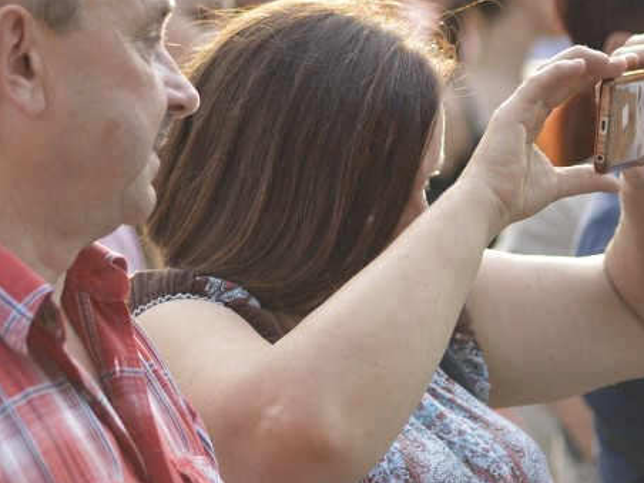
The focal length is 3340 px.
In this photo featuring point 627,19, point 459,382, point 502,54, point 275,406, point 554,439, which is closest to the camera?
point 275,406

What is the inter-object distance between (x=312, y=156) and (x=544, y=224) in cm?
294

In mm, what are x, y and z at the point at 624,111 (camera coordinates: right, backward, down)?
(440, -4881, -189)

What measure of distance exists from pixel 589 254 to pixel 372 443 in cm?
275

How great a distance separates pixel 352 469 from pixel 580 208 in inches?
145

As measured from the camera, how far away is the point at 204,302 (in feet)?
16.0

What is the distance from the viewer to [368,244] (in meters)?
5.02

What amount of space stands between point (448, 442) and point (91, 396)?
133cm

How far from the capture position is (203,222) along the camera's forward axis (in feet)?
16.7

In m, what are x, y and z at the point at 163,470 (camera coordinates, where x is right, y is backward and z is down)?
(-0.18, -3.77, 0.26)

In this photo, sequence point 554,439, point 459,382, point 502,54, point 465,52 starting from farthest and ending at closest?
point 465,52
point 502,54
point 554,439
point 459,382

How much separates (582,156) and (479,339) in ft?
6.84

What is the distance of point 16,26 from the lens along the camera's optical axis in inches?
140

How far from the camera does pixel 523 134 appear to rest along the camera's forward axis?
4.71 metres

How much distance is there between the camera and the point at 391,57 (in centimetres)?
506

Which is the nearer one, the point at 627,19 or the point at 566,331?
the point at 566,331

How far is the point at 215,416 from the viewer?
4502 millimetres

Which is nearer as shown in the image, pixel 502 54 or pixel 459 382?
pixel 459 382

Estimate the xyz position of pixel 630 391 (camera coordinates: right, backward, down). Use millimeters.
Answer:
(634, -6907, 308)

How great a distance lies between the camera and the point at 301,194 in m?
4.97

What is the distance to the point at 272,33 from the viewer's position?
512 centimetres

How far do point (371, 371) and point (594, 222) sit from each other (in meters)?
2.82
